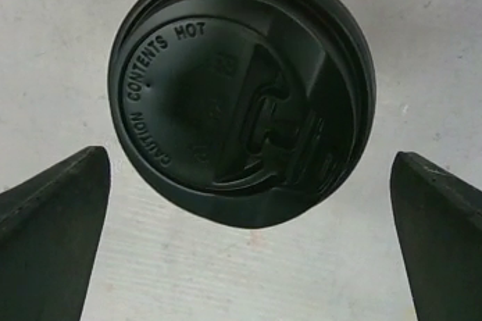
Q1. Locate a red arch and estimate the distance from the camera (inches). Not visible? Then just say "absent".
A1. absent

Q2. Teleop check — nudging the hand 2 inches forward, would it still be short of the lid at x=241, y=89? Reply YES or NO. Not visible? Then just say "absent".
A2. NO.

